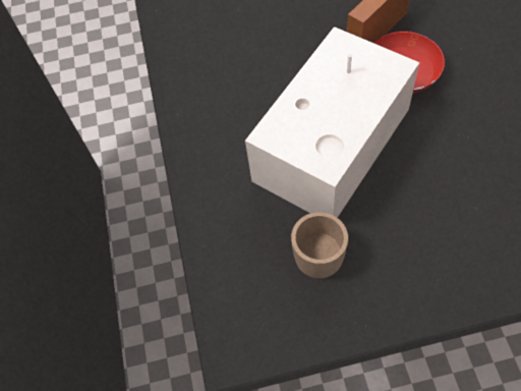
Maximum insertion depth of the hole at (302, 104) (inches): 0.3
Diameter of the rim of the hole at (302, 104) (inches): 0.6
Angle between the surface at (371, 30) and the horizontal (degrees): 90
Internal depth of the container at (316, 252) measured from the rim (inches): 1.4
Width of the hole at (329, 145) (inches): 1.1
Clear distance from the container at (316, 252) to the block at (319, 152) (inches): 0.4
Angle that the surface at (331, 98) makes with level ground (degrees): 0
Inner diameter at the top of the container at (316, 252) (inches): 1.8
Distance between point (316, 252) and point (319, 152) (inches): 3.9
